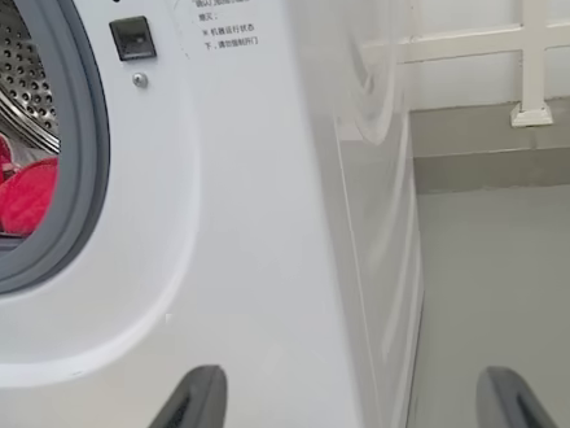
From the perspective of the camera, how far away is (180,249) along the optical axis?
408 mm

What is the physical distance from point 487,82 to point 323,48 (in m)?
0.839

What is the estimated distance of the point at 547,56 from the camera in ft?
3.722

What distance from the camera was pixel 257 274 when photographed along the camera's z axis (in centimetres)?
39.1

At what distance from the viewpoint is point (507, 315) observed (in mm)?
758

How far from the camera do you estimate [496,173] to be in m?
1.027

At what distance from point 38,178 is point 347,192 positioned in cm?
24.3

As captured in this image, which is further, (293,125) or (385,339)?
(385,339)

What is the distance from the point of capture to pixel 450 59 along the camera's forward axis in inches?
42.94

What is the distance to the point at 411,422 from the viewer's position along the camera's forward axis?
0.639 m

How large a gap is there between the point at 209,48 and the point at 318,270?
0.138 meters

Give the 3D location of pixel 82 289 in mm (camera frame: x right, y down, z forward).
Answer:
(-144, 55, 461)

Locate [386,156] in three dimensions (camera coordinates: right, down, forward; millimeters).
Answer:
(88, -49, 554)

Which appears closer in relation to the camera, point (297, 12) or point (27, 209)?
point (297, 12)

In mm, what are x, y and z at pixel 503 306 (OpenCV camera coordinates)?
(274, 117, 774)

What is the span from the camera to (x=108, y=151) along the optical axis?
1.316 ft

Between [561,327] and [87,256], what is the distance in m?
0.544

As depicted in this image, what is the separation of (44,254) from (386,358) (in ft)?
0.911

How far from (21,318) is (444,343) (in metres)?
0.470

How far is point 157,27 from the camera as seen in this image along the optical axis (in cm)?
35.2
